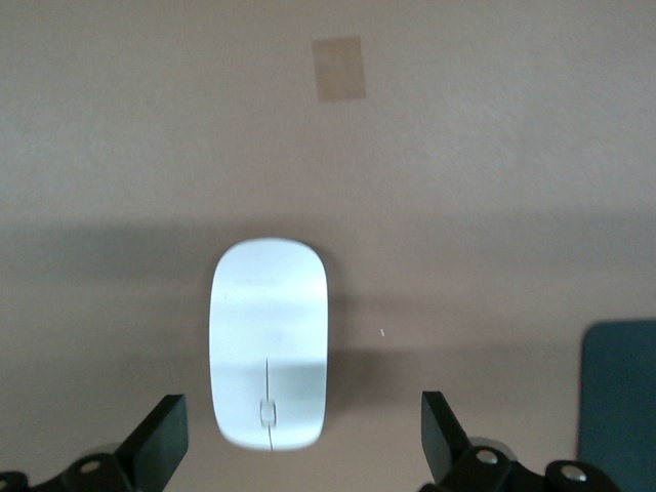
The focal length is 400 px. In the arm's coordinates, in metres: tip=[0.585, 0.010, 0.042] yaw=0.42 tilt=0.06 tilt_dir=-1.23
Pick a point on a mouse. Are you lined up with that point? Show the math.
Mouse: at (268, 344)
Going straight down, the gripper lands at: (310, 367)
Offset right in the image: about -0.021 m
Offset up in the image: about 0.012 m
Image right, in the arm's axes = (cos(yaw), sin(yaw)) = (cos(0.42), sin(0.42)) = (0.913, 0.408)
Image up, in the arm's axes = (-sin(yaw), cos(yaw)) = (-0.408, 0.913)
Move = offset right * image right + offset up * image up = -0.021 * (0.913, 0.408) + 0.012 * (-0.408, 0.913) = (-0.024, 0.002) m
Target = tip + move = (0.585, 0.010) + (-0.024, 0.002) = (0.561, 0.012) m
Length of the move = sqrt((-0.024)^2 + 0.002^2) = 0.024 m
Lined up (within 0.02 m)? 0.024 >= 0.02, so no
